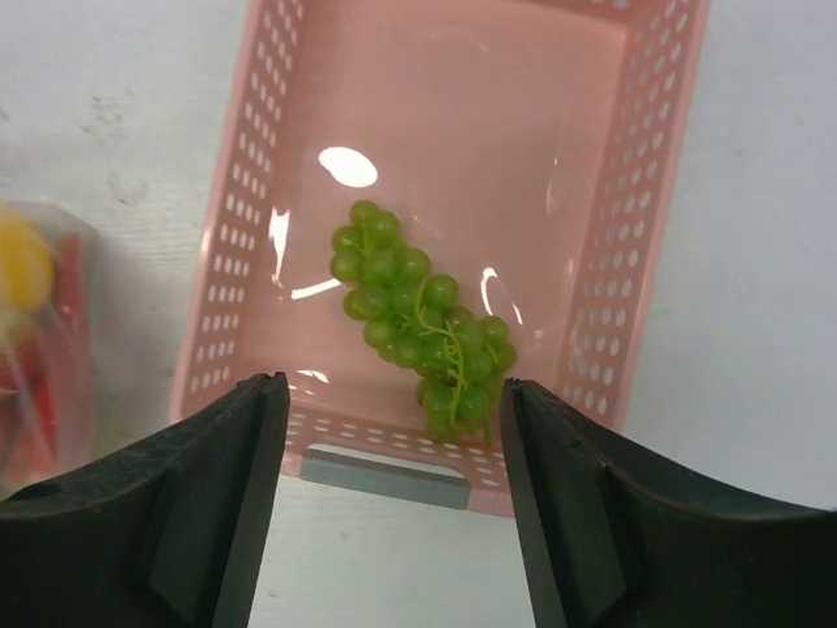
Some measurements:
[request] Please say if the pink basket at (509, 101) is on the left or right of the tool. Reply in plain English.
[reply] The lateral correction needed for the pink basket is to the right.
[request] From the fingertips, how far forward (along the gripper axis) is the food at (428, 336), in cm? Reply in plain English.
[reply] For the fingertips to be even with the food at (428, 336), the arm must advance 11 cm.
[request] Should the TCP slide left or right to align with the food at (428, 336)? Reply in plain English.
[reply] To reach the food at (428, 336), the hand has to go right.
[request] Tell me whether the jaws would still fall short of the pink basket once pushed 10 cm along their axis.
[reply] Yes.
